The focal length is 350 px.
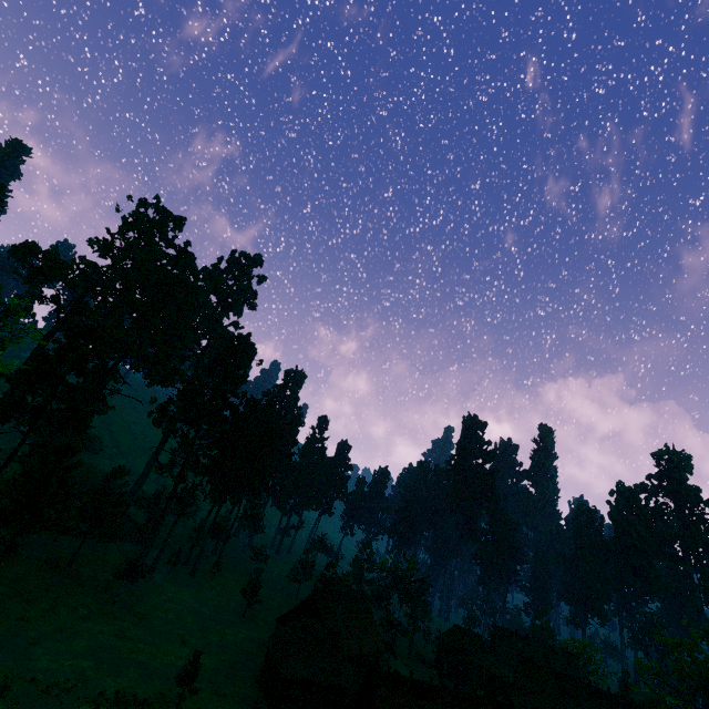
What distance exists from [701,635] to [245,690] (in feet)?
146

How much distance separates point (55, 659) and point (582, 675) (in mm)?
75624

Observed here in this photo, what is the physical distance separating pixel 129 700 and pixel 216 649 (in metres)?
12.7

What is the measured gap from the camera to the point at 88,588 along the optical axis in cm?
3884

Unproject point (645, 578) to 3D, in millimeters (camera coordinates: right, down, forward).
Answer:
(65112, 50229, 79375)

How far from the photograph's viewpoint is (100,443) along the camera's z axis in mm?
76375

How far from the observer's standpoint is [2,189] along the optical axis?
171 feet

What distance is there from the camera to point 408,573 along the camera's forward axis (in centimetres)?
6744

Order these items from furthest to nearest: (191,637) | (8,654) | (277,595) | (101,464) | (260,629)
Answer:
(101,464)
(277,595)
(260,629)
(191,637)
(8,654)

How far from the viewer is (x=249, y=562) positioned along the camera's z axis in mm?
70562

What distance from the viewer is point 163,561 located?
5772cm

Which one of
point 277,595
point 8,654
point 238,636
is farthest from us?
point 277,595

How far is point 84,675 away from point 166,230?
2437 inches

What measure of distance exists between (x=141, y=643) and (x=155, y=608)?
28.7ft

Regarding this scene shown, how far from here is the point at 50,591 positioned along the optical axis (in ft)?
116

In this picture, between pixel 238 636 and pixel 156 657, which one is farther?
pixel 238 636

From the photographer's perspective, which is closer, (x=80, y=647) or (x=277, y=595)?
(x=80, y=647)

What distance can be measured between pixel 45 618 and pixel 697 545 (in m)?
116

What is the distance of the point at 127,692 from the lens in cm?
2667

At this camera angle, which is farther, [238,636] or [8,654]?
[238,636]

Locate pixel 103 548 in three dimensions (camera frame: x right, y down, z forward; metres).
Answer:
(-34.79, 26.96, 49.16)

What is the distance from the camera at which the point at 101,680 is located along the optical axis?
2697cm

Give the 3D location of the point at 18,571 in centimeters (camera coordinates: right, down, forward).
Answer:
(-3408, 2196, 3594)
